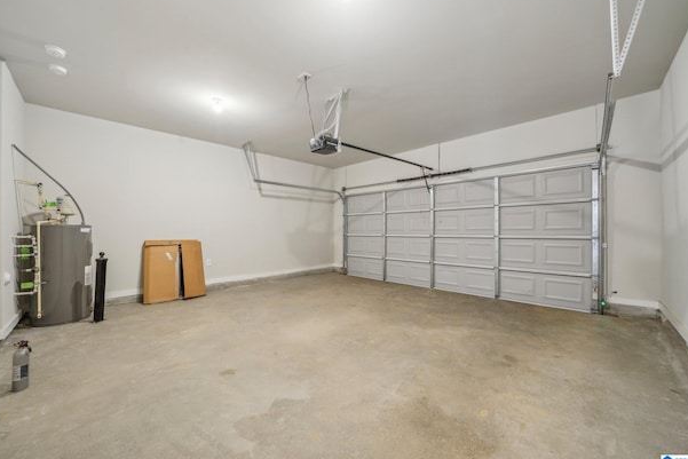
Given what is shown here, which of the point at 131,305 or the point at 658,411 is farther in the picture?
the point at 131,305

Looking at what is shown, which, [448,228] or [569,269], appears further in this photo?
[448,228]

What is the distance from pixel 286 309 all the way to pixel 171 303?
1.91 meters

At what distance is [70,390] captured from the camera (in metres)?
1.84

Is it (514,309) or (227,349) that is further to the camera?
(514,309)

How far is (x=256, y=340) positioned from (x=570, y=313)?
13.7 ft

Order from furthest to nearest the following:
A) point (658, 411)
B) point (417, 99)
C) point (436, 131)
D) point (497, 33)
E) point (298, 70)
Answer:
point (436, 131), point (417, 99), point (298, 70), point (497, 33), point (658, 411)

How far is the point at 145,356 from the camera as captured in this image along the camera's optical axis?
2.37 meters

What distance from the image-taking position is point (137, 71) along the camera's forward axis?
9.20 feet

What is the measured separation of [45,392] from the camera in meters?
1.82

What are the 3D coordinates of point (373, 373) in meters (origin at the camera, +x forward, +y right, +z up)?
(2.13, 0.23, -1.14)

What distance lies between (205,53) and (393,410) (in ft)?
11.1

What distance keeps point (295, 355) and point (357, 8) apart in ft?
9.56

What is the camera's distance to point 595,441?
1.48 m

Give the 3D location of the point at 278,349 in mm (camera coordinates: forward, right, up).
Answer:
(2528, -628, -1138)

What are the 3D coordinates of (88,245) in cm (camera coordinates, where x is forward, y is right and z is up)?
(340, -334, -21)

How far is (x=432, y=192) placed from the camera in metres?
5.43

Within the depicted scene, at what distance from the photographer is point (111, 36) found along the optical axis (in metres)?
2.28

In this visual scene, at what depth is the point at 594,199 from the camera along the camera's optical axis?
12.4 feet

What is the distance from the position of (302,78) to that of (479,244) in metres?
3.95

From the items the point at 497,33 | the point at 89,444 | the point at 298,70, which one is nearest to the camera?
the point at 89,444

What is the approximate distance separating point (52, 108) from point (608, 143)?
7.65 m

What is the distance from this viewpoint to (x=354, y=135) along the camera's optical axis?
484 cm
